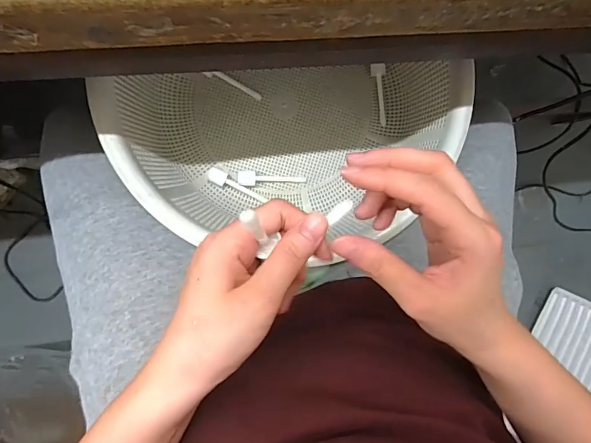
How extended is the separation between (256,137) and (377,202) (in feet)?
0.950

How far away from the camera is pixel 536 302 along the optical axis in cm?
107.1

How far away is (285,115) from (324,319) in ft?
0.950

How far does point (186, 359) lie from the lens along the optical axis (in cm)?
20.2

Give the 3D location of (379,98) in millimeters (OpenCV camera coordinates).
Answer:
(107, -157, 508)

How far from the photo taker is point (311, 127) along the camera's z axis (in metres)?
0.504

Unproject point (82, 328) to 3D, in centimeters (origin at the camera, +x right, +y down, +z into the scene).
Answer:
(-18.3, 9.3, 35.6)

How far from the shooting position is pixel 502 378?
0.240 metres

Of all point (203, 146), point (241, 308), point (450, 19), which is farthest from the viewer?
point (203, 146)

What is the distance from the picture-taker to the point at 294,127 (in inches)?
19.71

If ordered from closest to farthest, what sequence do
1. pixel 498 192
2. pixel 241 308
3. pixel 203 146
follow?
pixel 241 308, pixel 498 192, pixel 203 146

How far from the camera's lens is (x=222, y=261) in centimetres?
21.2

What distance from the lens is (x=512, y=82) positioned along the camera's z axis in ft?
3.302

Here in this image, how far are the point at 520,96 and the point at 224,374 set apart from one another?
1083mm

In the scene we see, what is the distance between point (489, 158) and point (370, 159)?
0.905 feet

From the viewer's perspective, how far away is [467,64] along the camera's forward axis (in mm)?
393

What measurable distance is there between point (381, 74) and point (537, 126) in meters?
0.835

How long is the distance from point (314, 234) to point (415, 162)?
6.8cm

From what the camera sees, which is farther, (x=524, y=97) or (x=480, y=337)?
(x=524, y=97)

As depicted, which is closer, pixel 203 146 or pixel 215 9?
pixel 215 9

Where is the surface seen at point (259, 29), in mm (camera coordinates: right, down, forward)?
(-22, -118, 249)

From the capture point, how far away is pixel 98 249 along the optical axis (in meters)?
0.366

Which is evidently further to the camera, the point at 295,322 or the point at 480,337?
the point at 295,322
